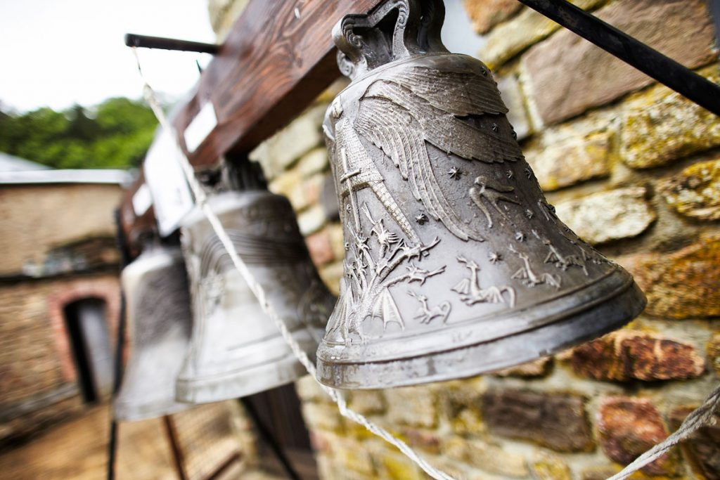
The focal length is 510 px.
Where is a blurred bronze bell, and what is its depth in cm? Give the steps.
Pixel: (233, 303)
Endpoints: (239, 396), (247, 166)
Apparent span = sqrt((247 - 239)**2 + (396 - 166)**2) = 230 px
Real span ~ 42.1 cm
Depth = focal length * real span / apparent span = 510 * 42.1 / 230 = 93.4 cm
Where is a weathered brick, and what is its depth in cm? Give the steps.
Pixel: (636, 358)
Endpoints: (570, 356), (704, 360)
Apparent span = sqrt((704 - 570)**2 + (360 - 356)**2) = 134 px
Real span ~ 22.5 cm
Depth = focal length * real span / apparent span = 510 * 22.5 / 134 = 85.6 cm
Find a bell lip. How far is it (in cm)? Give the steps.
Pixel: (492, 349)
Endpoints: (323, 384), (642, 308)
Apparent span = sqrt((642 - 323)**2 + (384 - 308)**2) = 328 px
Real span ~ 31.2 cm
Depth = focal length * real span / apparent span = 510 * 31.2 / 328 = 48.5 cm
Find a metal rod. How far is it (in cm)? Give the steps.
Pixel: (169, 43)
Endpoints: (125, 39), (219, 49)
Apparent span = sqrt((219 - 125)**2 + (49 - 39)**2) = 95 px
Real span ~ 16.9 cm
Depth = focal length * real span / apparent span = 510 * 16.9 / 95 = 90.7 cm
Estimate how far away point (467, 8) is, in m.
1.023
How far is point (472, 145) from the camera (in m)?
0.573
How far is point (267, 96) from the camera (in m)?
0.883
